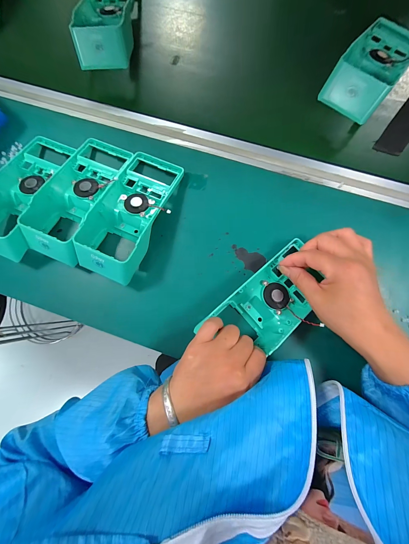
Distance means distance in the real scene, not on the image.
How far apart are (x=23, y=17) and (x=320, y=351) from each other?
0.812 metres

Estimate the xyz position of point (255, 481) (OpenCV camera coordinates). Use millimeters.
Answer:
(39, 161, 175)

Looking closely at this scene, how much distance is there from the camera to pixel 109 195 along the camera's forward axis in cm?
31.5

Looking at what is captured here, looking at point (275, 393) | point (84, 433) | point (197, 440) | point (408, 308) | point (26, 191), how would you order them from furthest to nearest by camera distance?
point (26, 191), point (408, 308), point (84, 433), point (275, 393), point (197, 440)

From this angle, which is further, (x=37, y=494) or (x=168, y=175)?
(x=168, y=175)

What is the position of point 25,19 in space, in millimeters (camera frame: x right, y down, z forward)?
(-359, -506, 456)

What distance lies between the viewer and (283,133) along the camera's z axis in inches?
17.34

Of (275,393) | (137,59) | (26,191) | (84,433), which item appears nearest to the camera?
(275,393)

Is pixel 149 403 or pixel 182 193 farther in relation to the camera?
pixel 182 193

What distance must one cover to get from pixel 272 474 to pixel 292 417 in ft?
0.148

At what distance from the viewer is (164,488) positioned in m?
0.167

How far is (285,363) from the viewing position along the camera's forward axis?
0.238 m

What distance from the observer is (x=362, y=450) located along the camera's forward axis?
7.06 inches

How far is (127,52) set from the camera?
36.1 centimetres

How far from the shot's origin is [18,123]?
37.4cm

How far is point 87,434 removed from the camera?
0.228 m

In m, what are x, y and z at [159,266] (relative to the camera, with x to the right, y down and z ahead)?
(-0.065, -0.008, 0.333)

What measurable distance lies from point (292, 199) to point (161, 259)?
0.211 m

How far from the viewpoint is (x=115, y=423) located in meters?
0.224

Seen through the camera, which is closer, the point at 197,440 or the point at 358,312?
the point at 197,440

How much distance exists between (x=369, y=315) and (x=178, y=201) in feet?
0.900

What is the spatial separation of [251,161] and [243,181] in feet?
0.115
